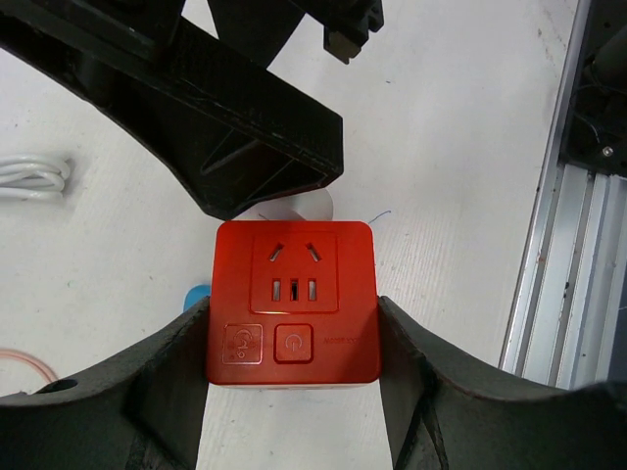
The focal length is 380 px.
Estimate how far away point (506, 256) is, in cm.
34.3
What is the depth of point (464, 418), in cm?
6.2
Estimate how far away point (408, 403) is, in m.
0.097
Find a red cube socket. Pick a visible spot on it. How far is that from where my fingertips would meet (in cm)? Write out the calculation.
Where the fingertips would meet: pixel (298, 301), depth ≈ 14.8 cm
Red cube socket: pixel (295, 320), depth ≈ 13.2 cm
Forward = object depth − fingertip depth = 13.2 − 14.8 = -1.6 cm
Right of the fingertips ≈ 0.0 cm
Down from the fingertips ≈ 0.4 cm
Distance = √(forward² + right² + down²) = √((-1.6)² + 0.0² + 0.4²) = 1.6 cm
